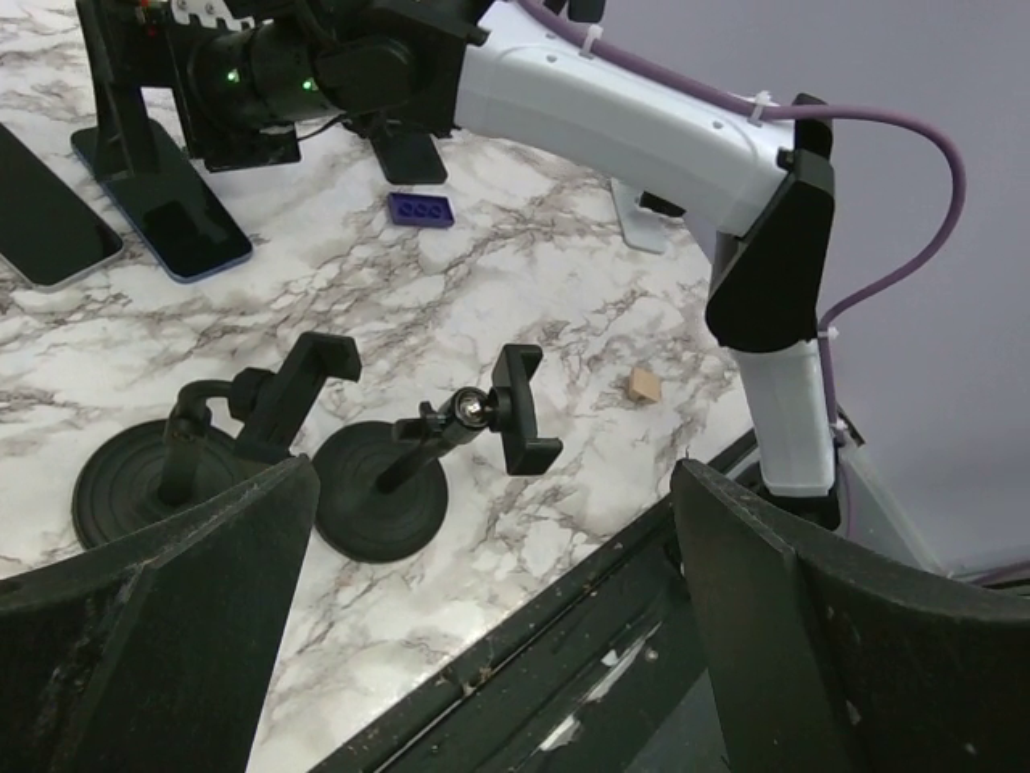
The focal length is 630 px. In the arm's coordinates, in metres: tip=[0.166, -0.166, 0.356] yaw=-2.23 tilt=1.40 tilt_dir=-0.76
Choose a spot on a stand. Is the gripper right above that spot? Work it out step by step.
Stand: pixel (383, 500)
Spot straight below the gripper: (256, 644)
Offset right in the picture: about 0.071 m
Offset up in the picture: about 0.107 m
Picture right, in the arm's axes = (cos(yaw), sin(yaw)) = (cos(-2.23), sin(-2.23)) = (-0.612, -0.790)
Picture up, in the arm's axes = (-sin(yaw), cos(yaw)) = (0.790, -0.612)
Move = offset right * picture right + offset up * picture up = 0.071 * (-0.612, -0.790) + 0.107 * (0.790, -0.612) = (0.041, -0.122) m
Target = tip + move = (0.166, -0.166) + (0.041, -0.122) = (0.207, -0.288) m
Length of the move = sqrt(0.041^2 + (-0.122)^2) = 0.129 m
Lined up (within 0.02 m)? 0.129 >= 0.02, so no
